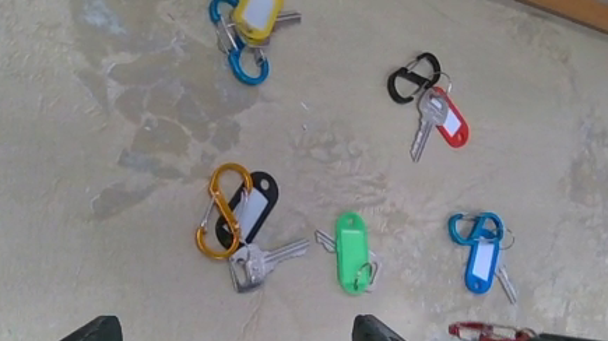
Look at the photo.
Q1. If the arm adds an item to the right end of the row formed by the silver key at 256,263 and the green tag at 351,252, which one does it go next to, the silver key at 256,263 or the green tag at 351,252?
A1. the green tag

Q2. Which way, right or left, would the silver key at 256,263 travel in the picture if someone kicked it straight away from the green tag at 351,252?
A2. left

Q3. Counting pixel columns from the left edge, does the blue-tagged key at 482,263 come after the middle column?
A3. yes

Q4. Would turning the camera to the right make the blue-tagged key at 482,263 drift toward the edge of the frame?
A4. no

